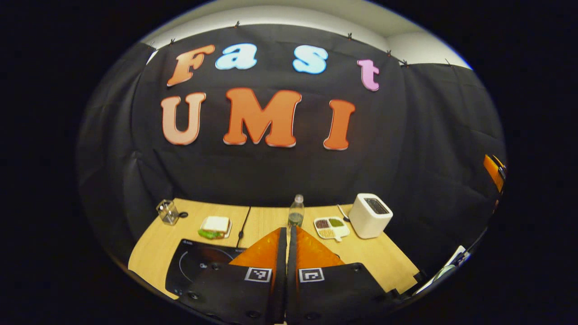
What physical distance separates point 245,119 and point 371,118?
60.1cm

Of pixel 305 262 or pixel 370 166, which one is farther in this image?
pixel 370 166

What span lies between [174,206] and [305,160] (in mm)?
654

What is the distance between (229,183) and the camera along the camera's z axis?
0.674m

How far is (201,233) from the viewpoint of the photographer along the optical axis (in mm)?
403

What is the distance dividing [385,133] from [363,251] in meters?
0.673

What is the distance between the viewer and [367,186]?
0.792m

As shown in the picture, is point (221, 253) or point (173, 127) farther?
point (173, 127)

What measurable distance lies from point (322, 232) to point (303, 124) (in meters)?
0.496

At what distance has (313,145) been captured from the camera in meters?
0.635

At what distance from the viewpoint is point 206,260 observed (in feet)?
0.927

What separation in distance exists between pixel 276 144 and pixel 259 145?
0.236 feet

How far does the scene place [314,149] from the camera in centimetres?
64.3

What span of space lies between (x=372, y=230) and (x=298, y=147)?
492 mm

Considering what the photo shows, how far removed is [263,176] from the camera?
26.60 inches

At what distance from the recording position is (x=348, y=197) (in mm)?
806

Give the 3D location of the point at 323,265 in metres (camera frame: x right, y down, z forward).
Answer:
(0.024, 0.075, 0.072)

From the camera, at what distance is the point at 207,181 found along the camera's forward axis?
2.129ft

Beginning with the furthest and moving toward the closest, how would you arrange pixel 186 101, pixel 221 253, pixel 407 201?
pixel 407 201
pixel 186 101
pixel 221 253

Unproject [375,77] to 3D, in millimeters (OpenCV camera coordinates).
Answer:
(458, -517, 509)

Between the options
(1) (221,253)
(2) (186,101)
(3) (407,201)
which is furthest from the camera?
(3) (407,201)

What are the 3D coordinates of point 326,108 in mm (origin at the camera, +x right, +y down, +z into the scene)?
(164, -274, 553)

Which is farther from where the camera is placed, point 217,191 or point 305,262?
point 217,191
